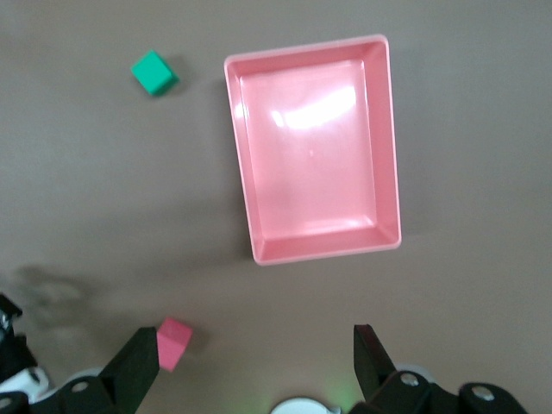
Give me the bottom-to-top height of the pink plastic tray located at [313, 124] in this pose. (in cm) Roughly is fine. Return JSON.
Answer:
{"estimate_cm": 9}
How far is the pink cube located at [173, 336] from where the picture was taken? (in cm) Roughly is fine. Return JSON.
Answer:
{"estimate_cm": 63}
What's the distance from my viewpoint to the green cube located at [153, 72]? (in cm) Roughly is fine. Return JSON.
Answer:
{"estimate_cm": 54}
